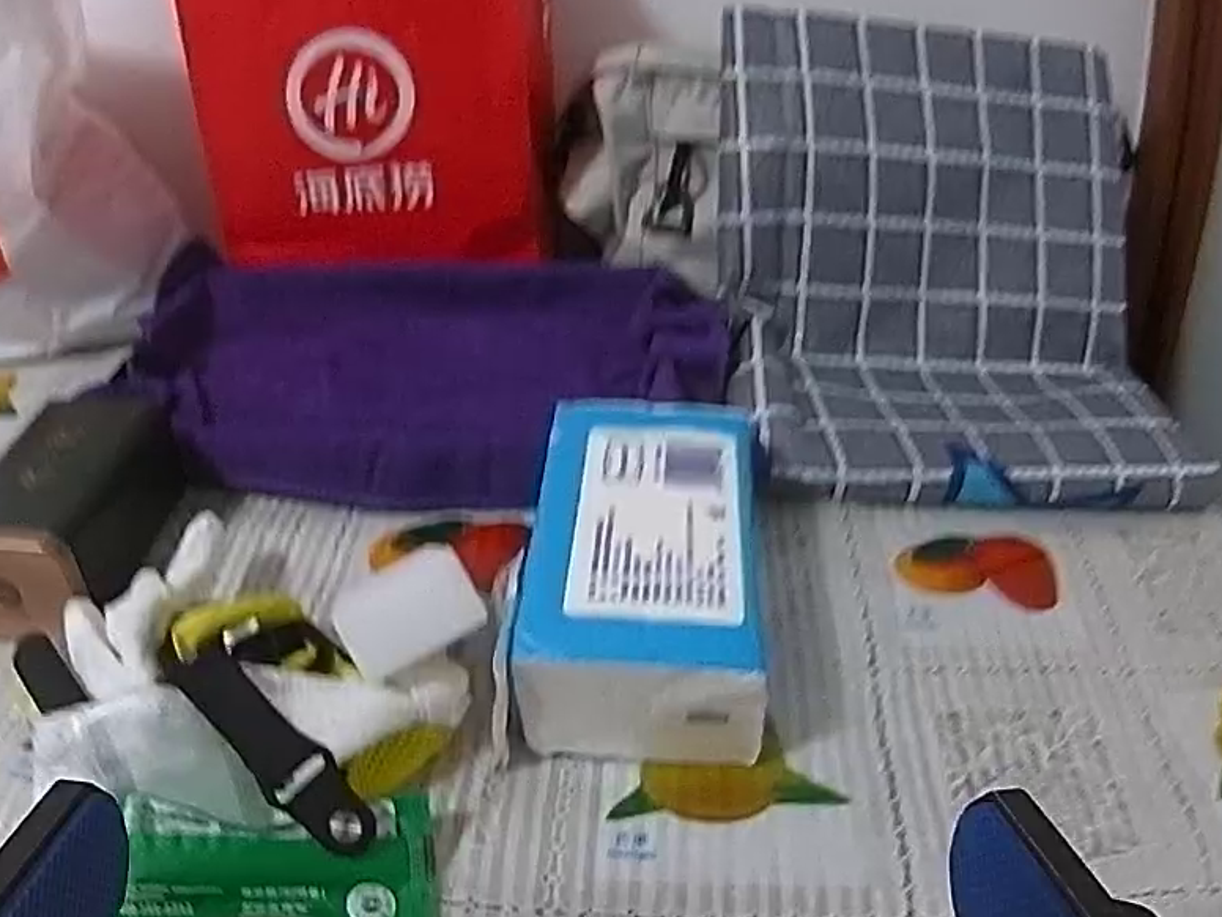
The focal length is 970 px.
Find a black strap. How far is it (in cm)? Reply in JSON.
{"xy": [271, 719], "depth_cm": 32.3}
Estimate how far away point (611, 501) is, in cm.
38.7
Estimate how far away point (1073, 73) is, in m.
0.502
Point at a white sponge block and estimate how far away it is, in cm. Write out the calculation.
Pixel: (405, 616)
Opposite edges: (343, 647), (469, 579)
Size in the image = √((469 - 343)² + (647 - 579)²) = 143 px
Actual size ≈ 5.2 cm
Depth = focal length × actual size / size in the image = 970 × 5.2 / 143 = 35.3 cm
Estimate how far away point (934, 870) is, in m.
0.306
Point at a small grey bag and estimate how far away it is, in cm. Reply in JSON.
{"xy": [654, 166], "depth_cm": 59.8}
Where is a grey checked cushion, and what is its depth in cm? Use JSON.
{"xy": [934, 245], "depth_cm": 53.5}
